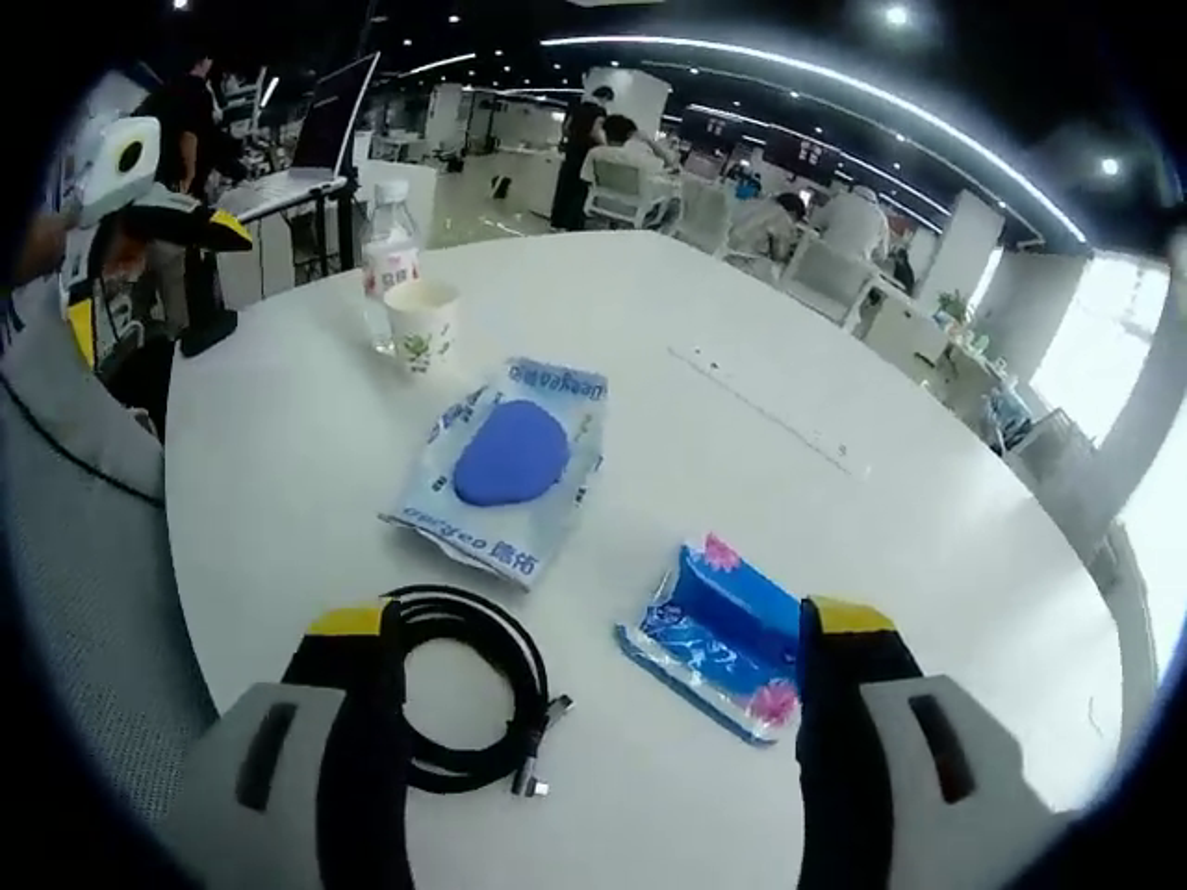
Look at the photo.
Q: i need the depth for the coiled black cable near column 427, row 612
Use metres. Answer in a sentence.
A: It's roughly 0.175 meters from the lens.
